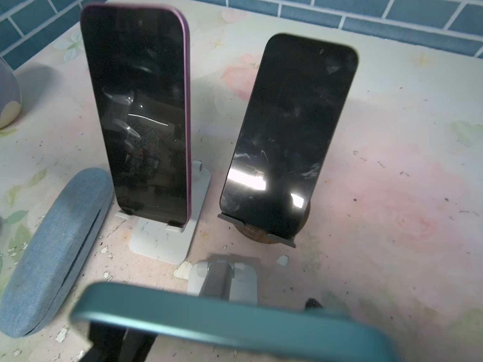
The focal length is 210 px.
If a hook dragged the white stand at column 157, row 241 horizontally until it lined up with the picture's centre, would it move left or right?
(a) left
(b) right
(b) right
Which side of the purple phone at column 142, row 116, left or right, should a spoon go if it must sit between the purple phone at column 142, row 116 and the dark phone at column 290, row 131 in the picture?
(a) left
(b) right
(b) right
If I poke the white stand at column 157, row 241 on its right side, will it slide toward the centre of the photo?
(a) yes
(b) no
(b) no
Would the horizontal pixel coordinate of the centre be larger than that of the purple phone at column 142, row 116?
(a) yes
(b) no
(a) yes
